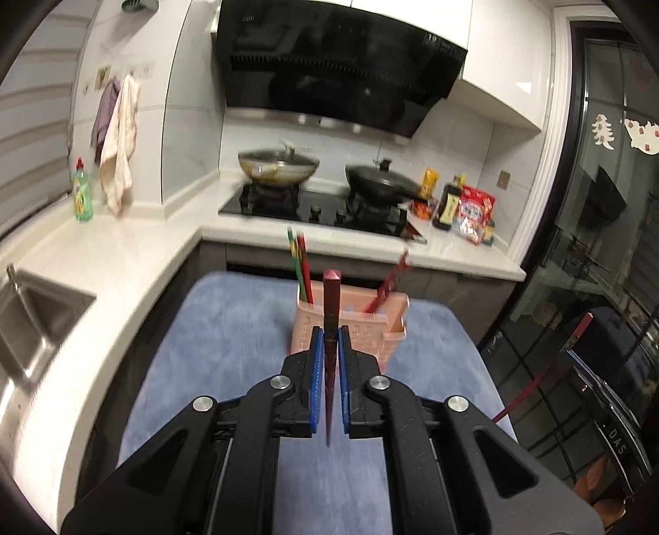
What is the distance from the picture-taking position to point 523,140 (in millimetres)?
883

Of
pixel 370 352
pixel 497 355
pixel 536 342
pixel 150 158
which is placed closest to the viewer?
pixel 370 352

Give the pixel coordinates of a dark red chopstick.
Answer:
(330, 300)

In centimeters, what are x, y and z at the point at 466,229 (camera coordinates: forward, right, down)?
(107.2, 64.4, -18.0)

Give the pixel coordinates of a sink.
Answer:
[29, 317]

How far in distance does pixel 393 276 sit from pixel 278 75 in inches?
36.83

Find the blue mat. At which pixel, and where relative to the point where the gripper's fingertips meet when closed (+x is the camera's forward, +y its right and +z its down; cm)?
(231, 329), offset (32.7, -19.3, 8.7)

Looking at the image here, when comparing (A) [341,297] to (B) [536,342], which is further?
(B) [536,342]

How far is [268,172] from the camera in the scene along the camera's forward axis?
0.80 metres

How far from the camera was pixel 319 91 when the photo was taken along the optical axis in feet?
2.86

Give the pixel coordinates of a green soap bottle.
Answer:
(82, 191)

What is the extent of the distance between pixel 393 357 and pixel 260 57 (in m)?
1.05

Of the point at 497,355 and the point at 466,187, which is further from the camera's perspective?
the point at 497,355

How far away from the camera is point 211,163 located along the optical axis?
1.01m

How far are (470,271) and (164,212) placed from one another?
1.08 meters

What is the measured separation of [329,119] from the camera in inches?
39.74

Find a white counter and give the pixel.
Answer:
(103, 255)

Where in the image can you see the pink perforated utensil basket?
(391,324)

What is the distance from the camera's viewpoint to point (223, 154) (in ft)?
3.62

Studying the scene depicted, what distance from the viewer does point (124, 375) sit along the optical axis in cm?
32.0

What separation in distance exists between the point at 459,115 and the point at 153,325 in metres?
1.58

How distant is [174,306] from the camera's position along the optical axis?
0.56 metres

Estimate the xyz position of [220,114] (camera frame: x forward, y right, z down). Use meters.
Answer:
(0.937, -0.507, -0.706)
